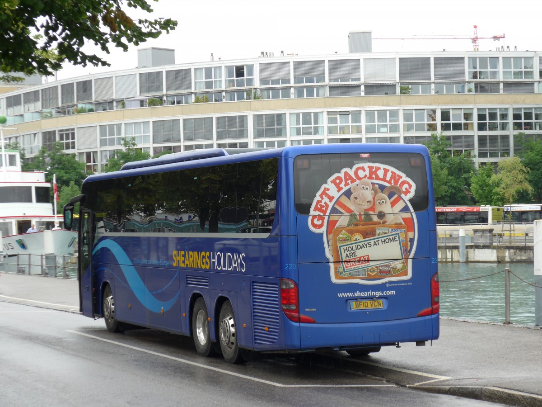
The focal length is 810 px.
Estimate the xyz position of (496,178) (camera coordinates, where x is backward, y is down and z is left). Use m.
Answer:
(-75.50, -2.35, -21.07)

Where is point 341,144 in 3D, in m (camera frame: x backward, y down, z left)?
(-10.64, -0.77, -0.93)

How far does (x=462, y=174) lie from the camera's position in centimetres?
7981

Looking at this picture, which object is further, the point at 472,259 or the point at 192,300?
the point at 472,259

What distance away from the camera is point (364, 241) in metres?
10.6

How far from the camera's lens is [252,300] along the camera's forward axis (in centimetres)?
1113

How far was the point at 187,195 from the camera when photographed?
513 inches

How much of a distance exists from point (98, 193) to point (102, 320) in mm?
4015

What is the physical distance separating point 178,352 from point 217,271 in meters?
2.14

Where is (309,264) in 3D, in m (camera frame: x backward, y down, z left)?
(-10.45, 0.79, -0.50)

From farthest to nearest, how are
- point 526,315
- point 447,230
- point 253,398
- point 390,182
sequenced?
point 447,230 → point 526,315 → point 390,182 → point 253,398

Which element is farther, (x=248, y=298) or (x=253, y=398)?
(x=248, y=298)

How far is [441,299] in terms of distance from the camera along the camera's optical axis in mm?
36094

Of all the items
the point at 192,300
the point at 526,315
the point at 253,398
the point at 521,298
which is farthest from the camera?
the point at 521,298

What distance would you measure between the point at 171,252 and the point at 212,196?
187 cm

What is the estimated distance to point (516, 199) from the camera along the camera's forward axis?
3123 inches

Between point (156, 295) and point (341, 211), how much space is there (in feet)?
16.6

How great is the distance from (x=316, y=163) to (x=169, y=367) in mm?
3758

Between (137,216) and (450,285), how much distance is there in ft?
107

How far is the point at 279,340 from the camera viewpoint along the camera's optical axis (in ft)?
34.4

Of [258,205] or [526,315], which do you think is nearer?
[258,205]

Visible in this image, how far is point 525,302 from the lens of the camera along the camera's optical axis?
112 feet

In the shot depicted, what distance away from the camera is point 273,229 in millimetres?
10594
